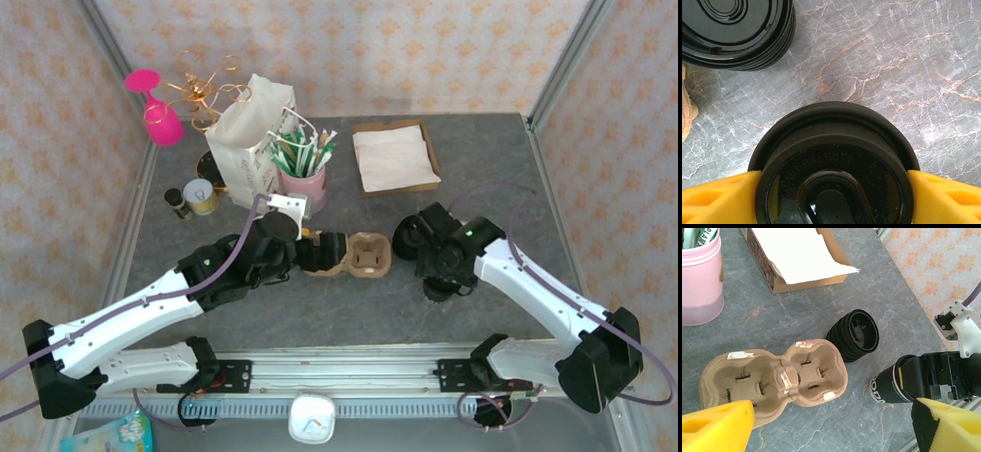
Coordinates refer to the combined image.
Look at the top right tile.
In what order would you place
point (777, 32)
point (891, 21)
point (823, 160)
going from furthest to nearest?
point (891, 21) > point (777, 32) > point (823, 160)

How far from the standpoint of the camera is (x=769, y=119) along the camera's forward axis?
0.643ft

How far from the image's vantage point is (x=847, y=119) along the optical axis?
0.276 feet

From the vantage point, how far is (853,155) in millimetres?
75

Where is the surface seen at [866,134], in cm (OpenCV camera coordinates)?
(1.4, 1.0, 7.7)

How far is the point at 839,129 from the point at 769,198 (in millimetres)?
42

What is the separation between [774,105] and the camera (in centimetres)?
19.3

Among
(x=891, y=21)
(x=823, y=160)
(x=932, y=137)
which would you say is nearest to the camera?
(x=823, y=160)

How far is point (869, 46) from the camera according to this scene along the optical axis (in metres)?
0.187

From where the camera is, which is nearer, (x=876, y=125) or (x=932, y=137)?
(x=876, y=125)

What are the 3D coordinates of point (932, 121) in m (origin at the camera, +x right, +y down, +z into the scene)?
(0.112, 0.013, 0.204)

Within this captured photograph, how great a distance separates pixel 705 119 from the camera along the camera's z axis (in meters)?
0.193

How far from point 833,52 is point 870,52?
0.039 meters

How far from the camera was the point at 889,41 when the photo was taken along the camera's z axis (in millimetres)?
187

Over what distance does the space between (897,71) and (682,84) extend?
0.196m

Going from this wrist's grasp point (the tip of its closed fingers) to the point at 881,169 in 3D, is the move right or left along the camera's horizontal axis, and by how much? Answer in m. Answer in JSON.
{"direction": "right", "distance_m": 0.020}

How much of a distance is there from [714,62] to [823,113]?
80mm

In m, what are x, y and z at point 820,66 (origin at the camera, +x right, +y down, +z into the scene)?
(-0.013, -0.045, 0.188)

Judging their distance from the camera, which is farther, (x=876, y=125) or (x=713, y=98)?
(x=713, y=98)

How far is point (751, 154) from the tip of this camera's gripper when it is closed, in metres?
0.143

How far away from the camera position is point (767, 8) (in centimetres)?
12.3

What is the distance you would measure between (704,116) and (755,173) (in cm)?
14.9

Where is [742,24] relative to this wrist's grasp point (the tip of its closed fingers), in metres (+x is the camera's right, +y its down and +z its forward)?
(-0.062, -0.094, 0.029)

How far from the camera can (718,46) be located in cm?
12.4

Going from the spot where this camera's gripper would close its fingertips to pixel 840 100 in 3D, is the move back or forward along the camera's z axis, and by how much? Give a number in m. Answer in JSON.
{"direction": "forward", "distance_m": 0.102}

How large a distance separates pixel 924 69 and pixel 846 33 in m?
0.090
